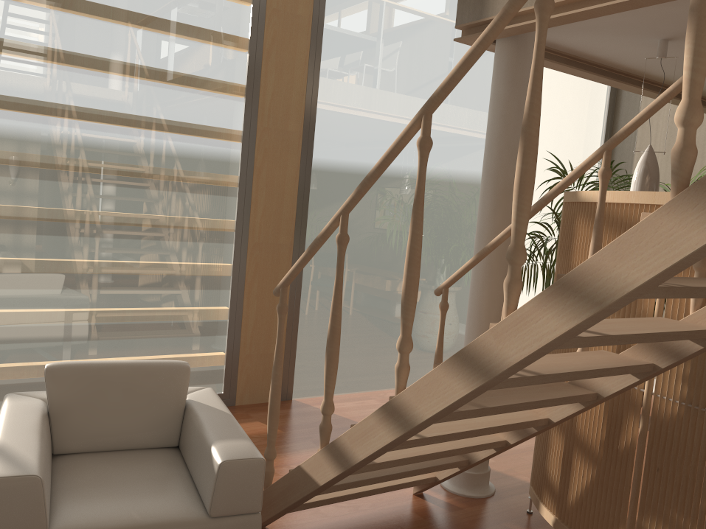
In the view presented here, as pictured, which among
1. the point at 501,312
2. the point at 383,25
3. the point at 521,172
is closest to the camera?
the point at 521,172

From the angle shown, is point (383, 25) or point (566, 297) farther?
point (383, 25)

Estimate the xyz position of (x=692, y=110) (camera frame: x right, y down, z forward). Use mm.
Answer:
(692, -314, 1342)

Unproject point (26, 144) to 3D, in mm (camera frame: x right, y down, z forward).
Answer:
(-1854, -684, 3683)

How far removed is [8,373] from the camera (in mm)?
3783

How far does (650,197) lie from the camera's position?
258 cm

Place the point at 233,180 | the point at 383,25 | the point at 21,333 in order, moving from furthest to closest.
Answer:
the point at 383,25, the point at 233,180, the point at 21,333

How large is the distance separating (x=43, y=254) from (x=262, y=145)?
5.16 feet

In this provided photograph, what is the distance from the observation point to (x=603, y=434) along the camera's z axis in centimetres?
276

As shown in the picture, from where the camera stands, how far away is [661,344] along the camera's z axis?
2347mm

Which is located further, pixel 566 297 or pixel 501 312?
pixel 501 312

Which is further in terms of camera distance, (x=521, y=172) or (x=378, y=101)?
(x=378, y=101)

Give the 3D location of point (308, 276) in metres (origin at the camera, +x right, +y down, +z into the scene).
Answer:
(-0.33, 0.09, 4.86)

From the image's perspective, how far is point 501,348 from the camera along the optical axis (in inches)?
68.3

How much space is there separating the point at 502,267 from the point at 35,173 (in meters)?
2.67

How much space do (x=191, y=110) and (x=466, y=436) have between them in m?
2.79

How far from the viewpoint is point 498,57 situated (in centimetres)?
338

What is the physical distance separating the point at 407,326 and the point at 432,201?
3454mm

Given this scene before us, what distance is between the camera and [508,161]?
3.37 metres

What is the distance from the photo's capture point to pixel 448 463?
304 cm

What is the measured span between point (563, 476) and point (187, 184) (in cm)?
281

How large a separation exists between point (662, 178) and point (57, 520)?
583 centimetres

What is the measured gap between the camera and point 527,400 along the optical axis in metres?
2.35
